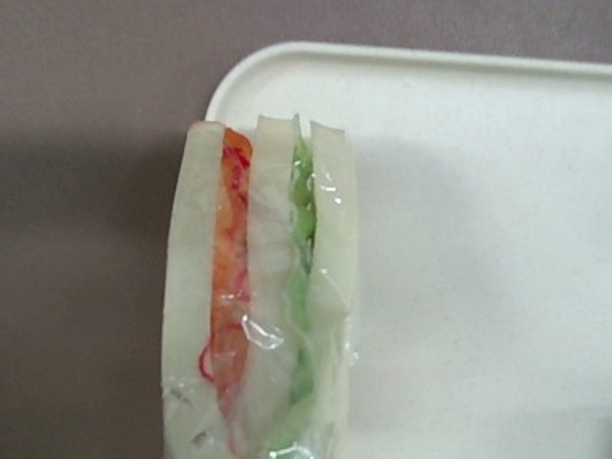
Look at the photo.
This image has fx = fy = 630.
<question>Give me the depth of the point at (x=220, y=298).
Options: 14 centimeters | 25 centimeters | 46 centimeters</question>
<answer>14 centimeters</answer>
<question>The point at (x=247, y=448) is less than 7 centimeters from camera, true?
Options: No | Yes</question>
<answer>No</answer>
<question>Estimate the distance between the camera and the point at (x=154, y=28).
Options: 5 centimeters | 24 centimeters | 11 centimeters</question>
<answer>24 centimeters</answer>
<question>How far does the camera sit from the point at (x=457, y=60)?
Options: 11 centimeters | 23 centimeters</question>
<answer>23 centimeters</answer>
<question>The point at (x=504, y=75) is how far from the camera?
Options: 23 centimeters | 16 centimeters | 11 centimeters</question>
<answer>23 centimeters</answer>
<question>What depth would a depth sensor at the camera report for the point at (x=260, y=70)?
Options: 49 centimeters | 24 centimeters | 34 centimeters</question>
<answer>24 centimeters</answer>
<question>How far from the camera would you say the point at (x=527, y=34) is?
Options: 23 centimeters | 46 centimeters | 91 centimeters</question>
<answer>23 centimeters</answer>
